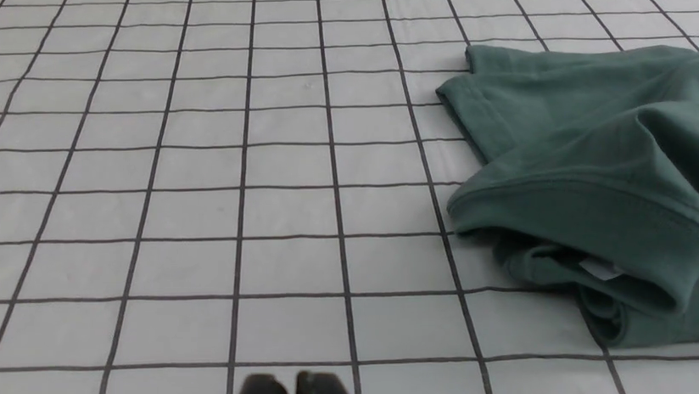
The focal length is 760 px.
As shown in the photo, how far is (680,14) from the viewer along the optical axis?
1.883 feet

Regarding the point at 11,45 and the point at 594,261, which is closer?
the point at 594,261

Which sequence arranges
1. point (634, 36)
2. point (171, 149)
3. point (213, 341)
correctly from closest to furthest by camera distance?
point (213, 341), point (171, 149), point (634, 36)

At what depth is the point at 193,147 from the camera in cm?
41.7

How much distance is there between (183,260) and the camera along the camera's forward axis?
342 millimetres

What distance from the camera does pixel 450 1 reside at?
58.5cm

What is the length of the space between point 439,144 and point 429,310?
5.07 inches

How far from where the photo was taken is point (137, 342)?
0.987ft

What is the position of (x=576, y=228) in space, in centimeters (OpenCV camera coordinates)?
(8.6, 1.2, 30.3)

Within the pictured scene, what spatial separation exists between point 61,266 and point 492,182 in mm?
195

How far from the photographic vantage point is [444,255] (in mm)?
353

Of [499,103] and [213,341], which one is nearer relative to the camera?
[213,341]

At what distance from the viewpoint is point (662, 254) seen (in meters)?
0.281

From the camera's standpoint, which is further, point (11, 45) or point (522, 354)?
point (11, 45)

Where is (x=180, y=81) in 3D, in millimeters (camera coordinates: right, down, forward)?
(-106, -73, 476)

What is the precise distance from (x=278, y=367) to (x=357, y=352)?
0.032 m

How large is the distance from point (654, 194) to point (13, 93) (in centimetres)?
36.2

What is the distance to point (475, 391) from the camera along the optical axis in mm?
290

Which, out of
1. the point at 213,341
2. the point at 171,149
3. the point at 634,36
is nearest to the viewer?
the point at 213,341

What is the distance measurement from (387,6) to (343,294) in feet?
0.999

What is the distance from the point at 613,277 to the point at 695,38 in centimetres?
30.8

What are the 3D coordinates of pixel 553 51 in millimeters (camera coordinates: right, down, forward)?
(128, -91, 505)

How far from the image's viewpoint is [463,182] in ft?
1.204
